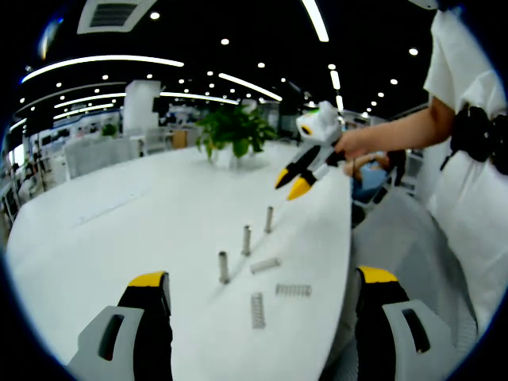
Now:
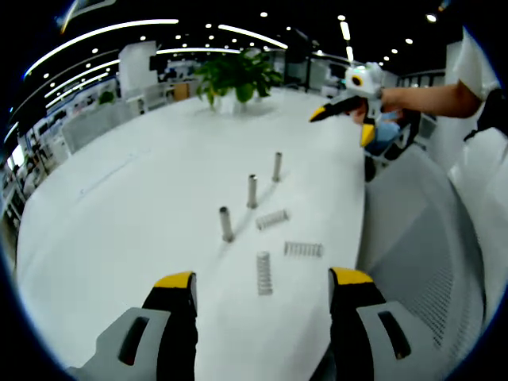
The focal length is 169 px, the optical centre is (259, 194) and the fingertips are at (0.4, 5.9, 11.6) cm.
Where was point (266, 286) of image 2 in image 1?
[259, 321]
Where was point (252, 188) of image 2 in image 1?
[246, 238]
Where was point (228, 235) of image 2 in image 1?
[225, 277]
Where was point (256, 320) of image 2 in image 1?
[251, 350]
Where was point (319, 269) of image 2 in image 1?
[307, 307]
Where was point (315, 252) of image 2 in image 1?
[304, 292]
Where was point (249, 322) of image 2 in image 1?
[244, 353]
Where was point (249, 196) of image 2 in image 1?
[244, 245]
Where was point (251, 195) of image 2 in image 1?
[245, 244]
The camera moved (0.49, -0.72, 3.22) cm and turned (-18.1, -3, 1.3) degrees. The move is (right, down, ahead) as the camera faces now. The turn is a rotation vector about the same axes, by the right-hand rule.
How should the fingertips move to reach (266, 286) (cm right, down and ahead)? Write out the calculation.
Match in image 1: (259, 321)
Lens distortion: too large to triangulate
Estimated depth: about 17.6 cm
Right of the camera: about 0.8 cm
Down from the camera: about 10.7 cm
From the fingertips = (right, down, depth) - fingertips = (0.8, 10.7, 17.6) - (0.4, 5.9, 11.6) = (0.4, 4.8, 6.0) cm
If I closed now, would that point be between the fingertips? no
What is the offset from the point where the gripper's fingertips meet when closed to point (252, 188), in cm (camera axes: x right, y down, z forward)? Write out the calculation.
Match in image 1: (246, 238)
Lens distortion: small
Corrected for the turn = (246, 238) rotated by (18.1, 3, -1.3) degrees = (256, 184)
Shift in x = 256 - 252 = 4 px, too small to triangulate
Estimated depth: about 24.6 cm
Right of the camera = (x - centre x) * depth / focal length = (252 - 259) * 24.6 / 169 = -1.0 cm
Down from the camera = (y - centre y) * depth / focal length = (188 - 194) * 24.6 / 169 = -0.9 cm
From the fingertips = (right, down, depth) - fingertips = (-1.0, -0.9, 24.6) - (0.4, 5.9, 11.6) = (-1.4, -6.8, 13.0) cm
If I closed now, would that point be between the fingertips? no
